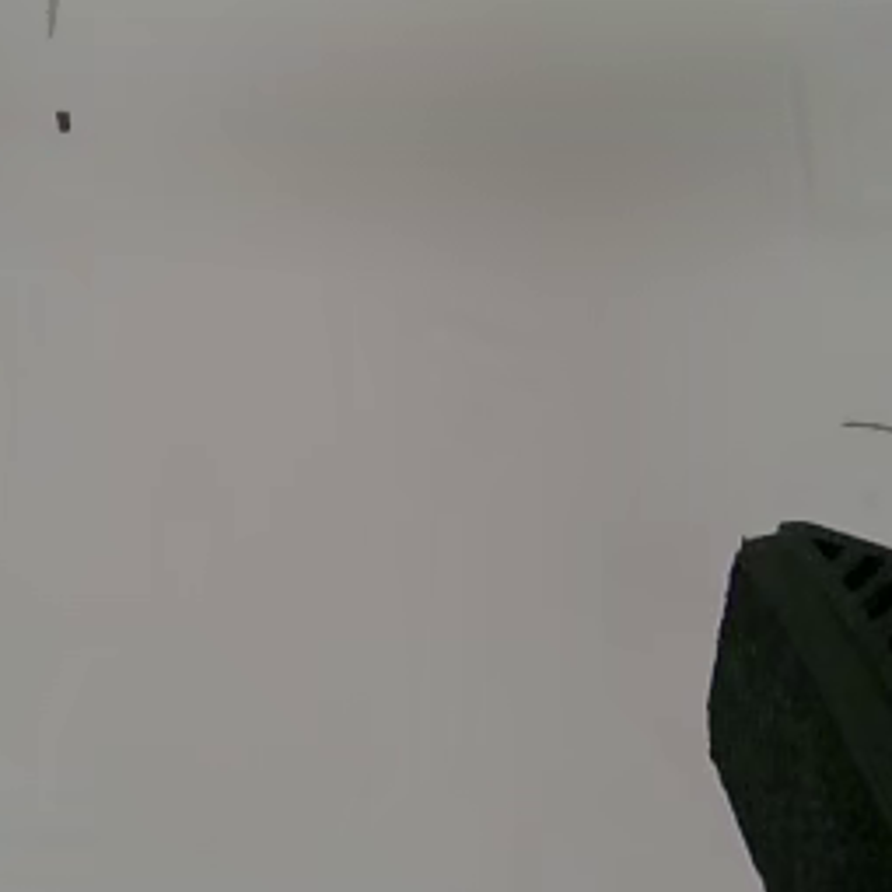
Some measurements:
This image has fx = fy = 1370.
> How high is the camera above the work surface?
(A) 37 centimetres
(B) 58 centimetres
(A)
